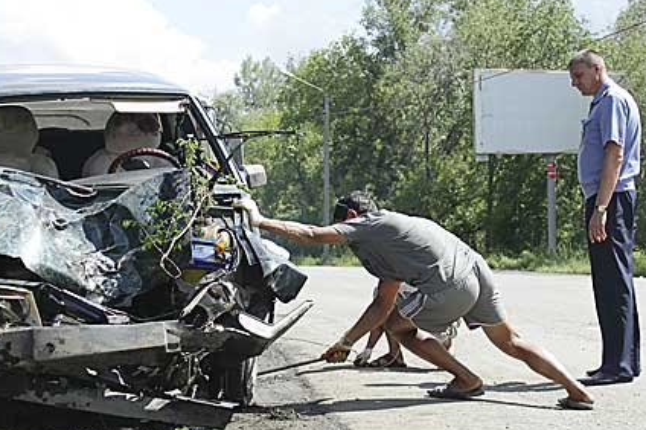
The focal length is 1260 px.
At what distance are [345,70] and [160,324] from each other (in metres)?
56.2

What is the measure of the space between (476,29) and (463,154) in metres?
6.20

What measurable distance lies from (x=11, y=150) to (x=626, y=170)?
412 centimetres

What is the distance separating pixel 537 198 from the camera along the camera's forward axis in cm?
4858

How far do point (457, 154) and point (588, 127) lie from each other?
1880 inches

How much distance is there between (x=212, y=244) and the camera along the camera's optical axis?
22.8 feet

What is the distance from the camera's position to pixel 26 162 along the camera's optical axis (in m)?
8.36

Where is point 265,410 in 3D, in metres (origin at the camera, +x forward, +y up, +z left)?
(7.56, -1.18, 0.34)

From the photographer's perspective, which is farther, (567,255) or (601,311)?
(567,255)

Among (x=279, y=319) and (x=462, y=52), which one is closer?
(x=279, y=319)

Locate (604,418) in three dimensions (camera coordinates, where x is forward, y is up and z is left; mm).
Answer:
(7107, -1147, -1584)

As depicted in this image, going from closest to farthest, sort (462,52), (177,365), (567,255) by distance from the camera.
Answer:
(177,365), (567,255), (462,52)

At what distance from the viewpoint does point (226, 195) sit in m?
7.37

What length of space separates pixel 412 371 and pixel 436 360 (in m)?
1.54

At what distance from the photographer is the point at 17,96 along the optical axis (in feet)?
26.5

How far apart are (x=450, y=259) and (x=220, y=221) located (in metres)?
1.43

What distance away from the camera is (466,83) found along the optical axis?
53.4 m

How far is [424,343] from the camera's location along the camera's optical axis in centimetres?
775

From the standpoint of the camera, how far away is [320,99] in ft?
208

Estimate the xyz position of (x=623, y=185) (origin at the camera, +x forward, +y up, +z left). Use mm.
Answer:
(8487, 198, -2016)

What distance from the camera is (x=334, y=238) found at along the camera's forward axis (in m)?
7.36

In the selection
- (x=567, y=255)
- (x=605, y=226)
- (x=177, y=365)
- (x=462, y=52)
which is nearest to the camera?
(x=177, y=365)

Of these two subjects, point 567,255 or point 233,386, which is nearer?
point 233,386
